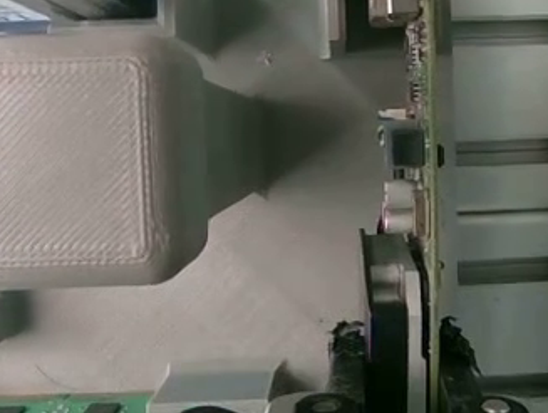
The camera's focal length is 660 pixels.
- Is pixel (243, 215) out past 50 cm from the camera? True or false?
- False
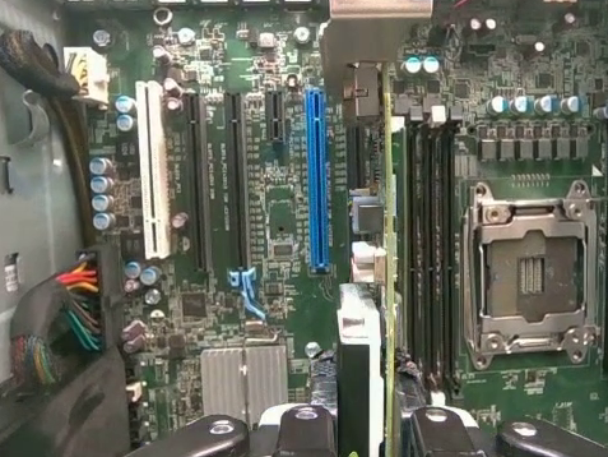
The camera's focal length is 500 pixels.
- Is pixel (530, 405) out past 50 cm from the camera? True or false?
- False
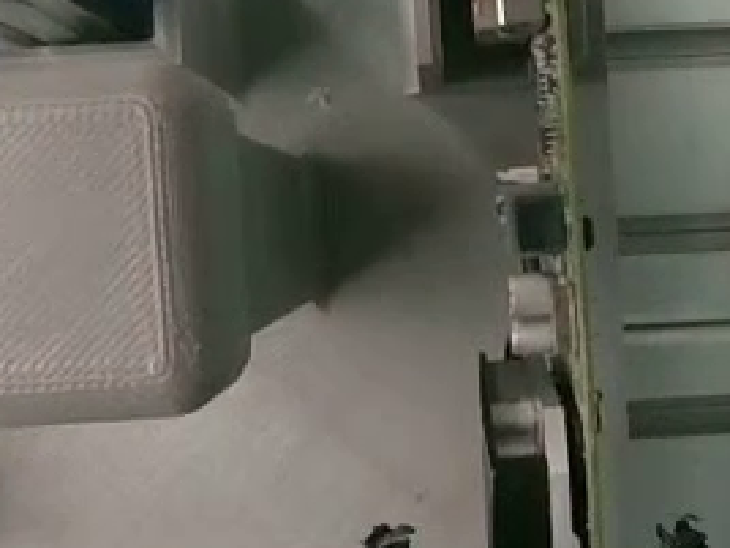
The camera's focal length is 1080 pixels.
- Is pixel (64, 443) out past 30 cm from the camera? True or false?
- False
